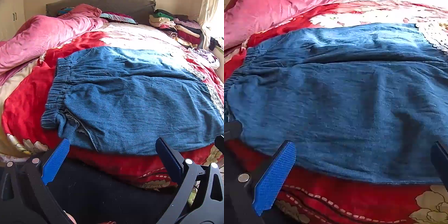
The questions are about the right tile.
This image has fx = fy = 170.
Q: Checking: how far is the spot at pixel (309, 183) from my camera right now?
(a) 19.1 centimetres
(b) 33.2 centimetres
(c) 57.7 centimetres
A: a
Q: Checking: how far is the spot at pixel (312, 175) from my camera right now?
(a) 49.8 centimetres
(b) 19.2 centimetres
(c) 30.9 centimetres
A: b
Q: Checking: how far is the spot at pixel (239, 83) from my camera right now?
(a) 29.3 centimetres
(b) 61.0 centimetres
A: a
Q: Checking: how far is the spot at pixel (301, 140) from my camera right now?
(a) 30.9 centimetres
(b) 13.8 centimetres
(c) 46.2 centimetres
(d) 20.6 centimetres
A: d
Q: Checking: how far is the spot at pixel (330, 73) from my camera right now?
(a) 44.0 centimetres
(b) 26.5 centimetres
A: b
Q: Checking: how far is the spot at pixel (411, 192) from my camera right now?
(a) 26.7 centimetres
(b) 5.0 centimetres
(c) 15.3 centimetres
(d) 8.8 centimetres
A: c
